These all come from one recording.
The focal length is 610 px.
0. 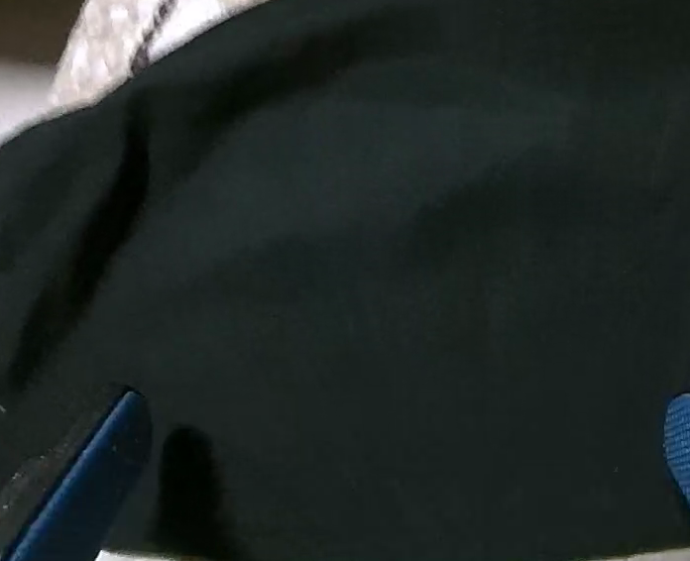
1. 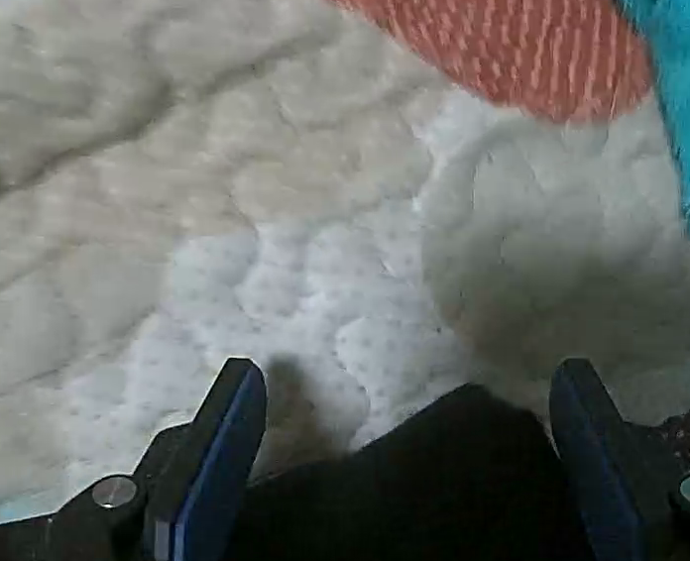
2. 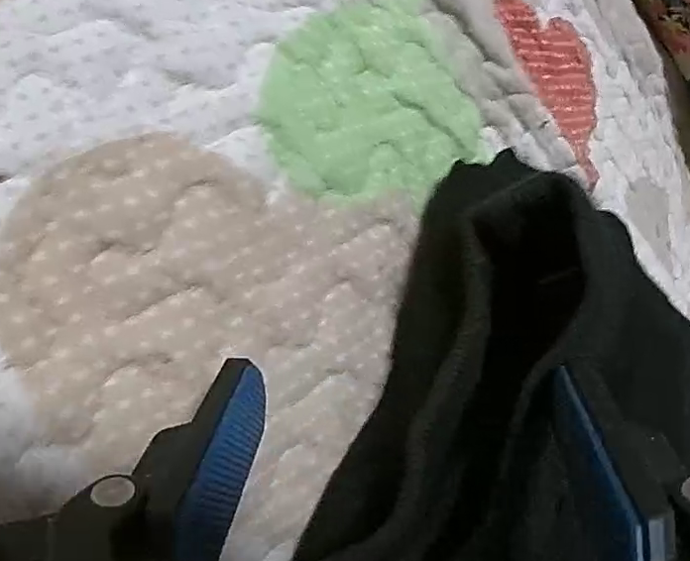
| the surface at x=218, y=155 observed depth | 139 millimetres |
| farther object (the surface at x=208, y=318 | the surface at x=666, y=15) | the surface at x=666, y=15 |
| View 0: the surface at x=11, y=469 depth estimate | 133 millimetres |
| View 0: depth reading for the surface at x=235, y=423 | 128 millimetres |
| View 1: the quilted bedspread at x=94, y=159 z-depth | 135 millimetres |
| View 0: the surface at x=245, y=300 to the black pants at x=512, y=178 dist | 67 millimetres |
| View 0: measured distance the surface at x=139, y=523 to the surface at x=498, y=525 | 77 millimetres |
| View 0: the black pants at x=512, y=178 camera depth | 137 millimetres |
